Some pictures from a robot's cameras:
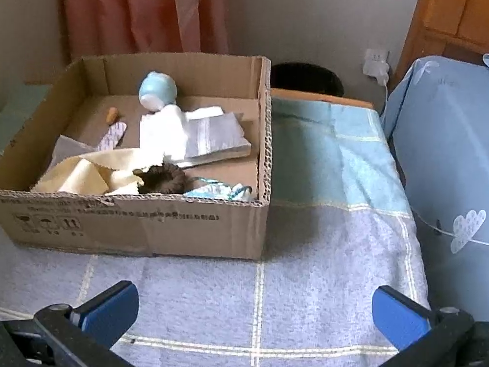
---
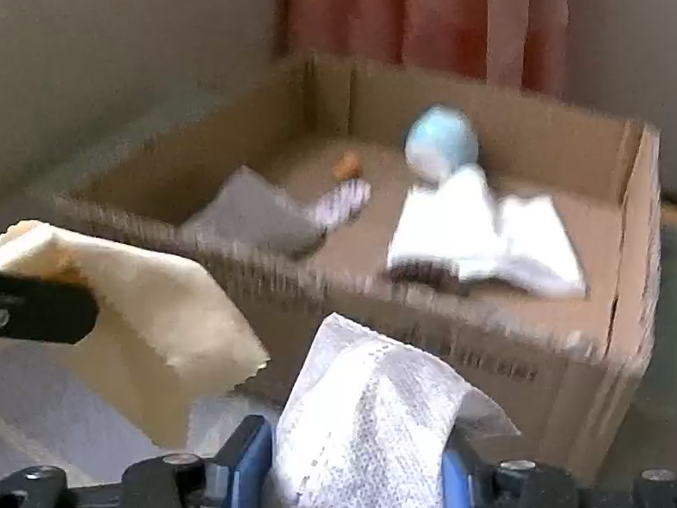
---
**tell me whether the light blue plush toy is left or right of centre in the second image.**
Right.

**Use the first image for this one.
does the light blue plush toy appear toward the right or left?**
Left.

